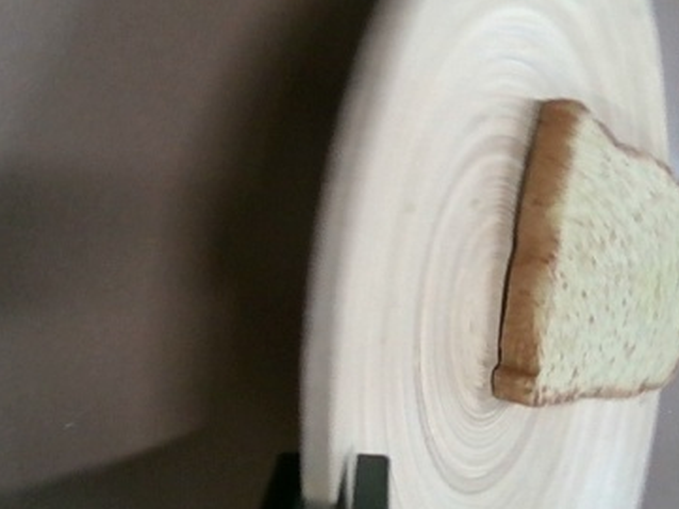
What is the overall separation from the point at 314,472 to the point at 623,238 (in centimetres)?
20.4

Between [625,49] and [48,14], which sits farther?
[625,49]

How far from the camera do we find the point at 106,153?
0.17 metres

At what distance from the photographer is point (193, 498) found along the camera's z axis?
0.19 metres

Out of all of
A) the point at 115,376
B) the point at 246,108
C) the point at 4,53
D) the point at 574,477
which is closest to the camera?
the point at 4,53

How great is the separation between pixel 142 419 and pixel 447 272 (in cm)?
11.1

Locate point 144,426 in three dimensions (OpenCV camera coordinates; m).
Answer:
(-0.046, 0.041, 0.176)

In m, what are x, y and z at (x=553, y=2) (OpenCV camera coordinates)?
(0.080, -0.094, 0.266)

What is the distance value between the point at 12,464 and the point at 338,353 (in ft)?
0.23

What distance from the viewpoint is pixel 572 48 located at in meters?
0.29

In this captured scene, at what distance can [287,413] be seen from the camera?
0.704ft

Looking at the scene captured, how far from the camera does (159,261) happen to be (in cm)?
17.7

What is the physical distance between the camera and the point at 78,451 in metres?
0.16

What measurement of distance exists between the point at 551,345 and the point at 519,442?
0.168 feet

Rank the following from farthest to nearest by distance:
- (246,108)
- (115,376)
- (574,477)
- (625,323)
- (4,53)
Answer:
(574,477) → (625,323) → (246,108) → (115,376) → (4,53)

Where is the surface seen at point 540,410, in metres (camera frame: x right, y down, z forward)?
(0.087, 0.067, 0.312)

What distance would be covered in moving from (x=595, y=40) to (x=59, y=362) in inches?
9.57

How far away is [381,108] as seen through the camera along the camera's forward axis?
0.586 ft

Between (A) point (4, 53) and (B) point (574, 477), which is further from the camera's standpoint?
(B) point (574, 477)

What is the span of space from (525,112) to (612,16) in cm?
7.4

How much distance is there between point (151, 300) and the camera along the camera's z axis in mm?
176

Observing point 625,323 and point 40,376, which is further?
point 625,323

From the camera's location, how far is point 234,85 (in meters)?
0.19
